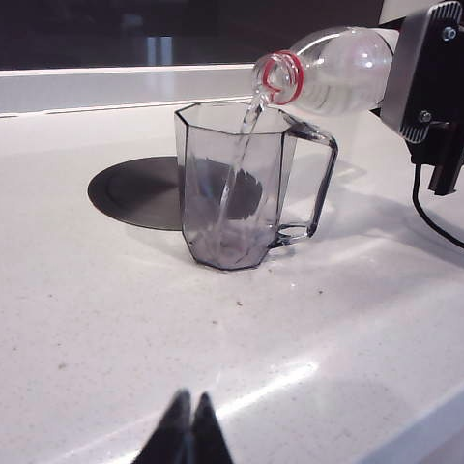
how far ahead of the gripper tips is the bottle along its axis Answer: 0.247 meters
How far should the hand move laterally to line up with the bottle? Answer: 0.073 meters right
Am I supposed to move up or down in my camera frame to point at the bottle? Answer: up
